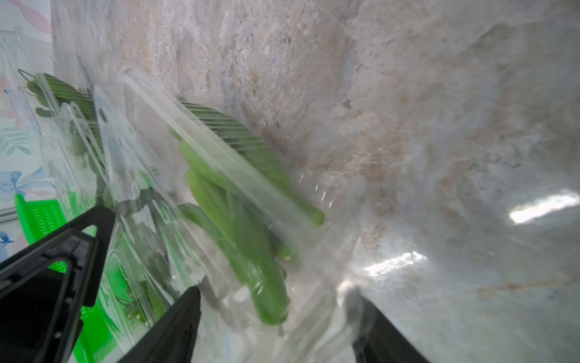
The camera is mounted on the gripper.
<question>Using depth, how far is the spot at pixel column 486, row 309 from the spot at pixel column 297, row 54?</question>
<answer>165 mm</answer>
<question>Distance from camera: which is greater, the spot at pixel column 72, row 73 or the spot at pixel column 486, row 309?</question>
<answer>The spot at pixel column 72, row 73</answer>
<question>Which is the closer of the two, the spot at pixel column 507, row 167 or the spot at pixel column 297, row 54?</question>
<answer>The spot at pixel column 507, row 167</answer>
